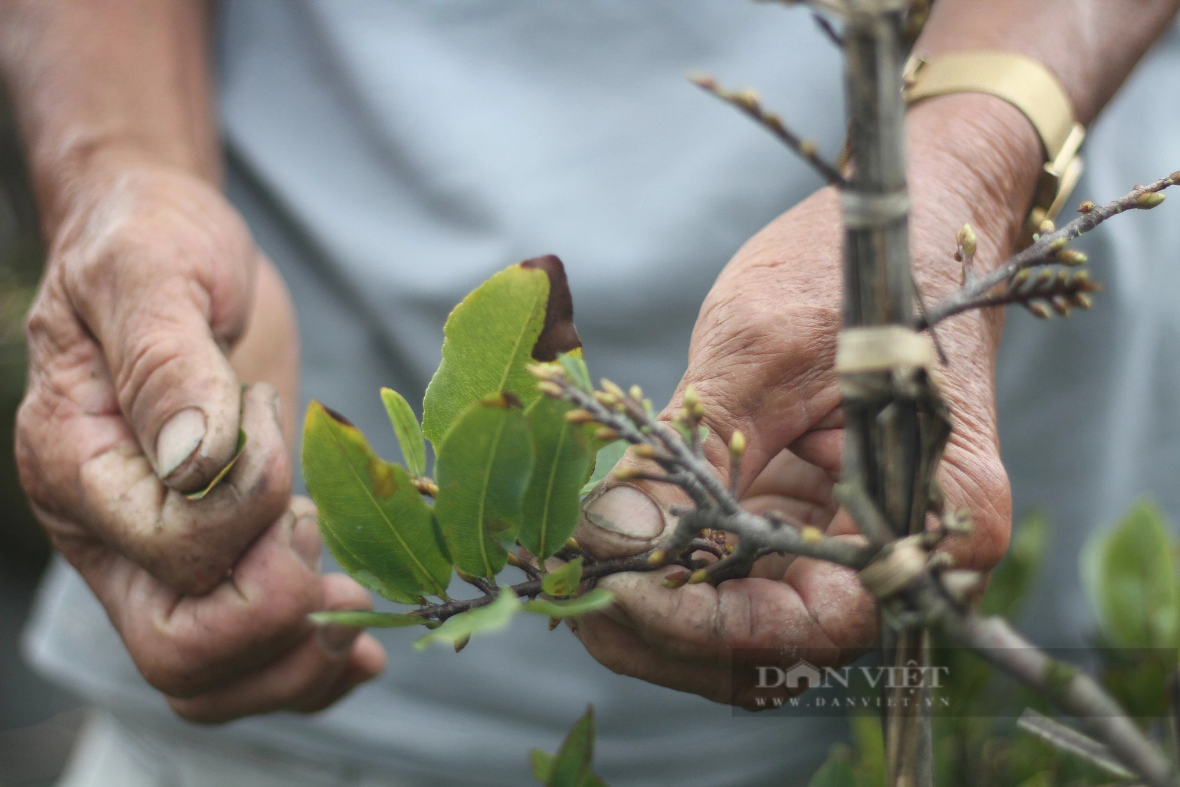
Prompt: Need to know the nearer one: the wristwatch or the spot at (138, 19).
a. the wristwatch
b. the spot at (138, 19)
Response: a

Prompt: The spot at (554, 157) or the spot at (779, 362): which one is farther away from the camera?
a. the spot at (554, 157)
b. the spot at (779, 362)
Response: a

Prompt: Judge whether the spot at (943, 95) lies more than 0.2 metres away from the camera.
a. No
b. Yes
Response: b

Prompt: How far are the spot at (943, 95) and the wristwatch at pixel (1023, 97) from each other?
a. 0.01 metres
b. 0.03 metres
Response: b

Prompt: Distance of the spot at (554, 157) relative to the spot at (138, 19)?
a. 0.60 metres
b. 1.04 metres
c. 0.20 metres
d. 0.35 metres
Response: c

